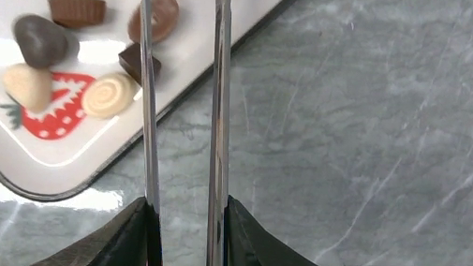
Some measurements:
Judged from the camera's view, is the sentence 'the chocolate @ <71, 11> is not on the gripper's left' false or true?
false
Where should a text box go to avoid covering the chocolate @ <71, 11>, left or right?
right
